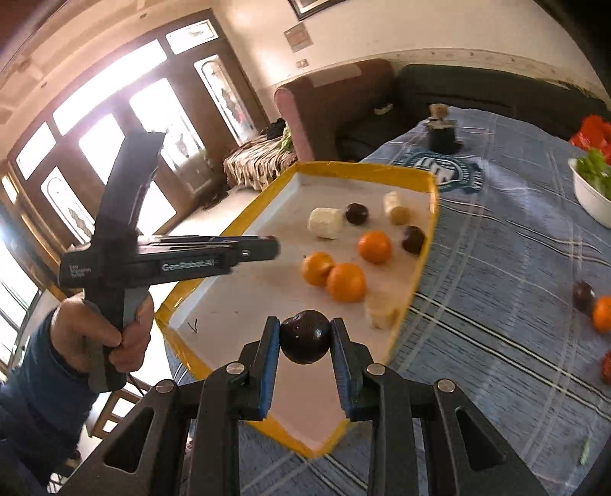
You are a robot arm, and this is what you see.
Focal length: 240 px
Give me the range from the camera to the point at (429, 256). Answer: about 22.2 cm
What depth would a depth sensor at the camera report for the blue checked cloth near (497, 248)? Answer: about 18.9 cm
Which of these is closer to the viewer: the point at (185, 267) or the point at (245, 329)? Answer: the point at (185, 267)
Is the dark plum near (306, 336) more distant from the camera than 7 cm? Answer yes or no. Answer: yes
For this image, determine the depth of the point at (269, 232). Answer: about 32.7 cm
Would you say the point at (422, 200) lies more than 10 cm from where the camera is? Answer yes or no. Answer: yes
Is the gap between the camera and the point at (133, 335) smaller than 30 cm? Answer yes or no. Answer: yes
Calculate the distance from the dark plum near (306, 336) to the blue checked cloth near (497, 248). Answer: about 23.1 cm
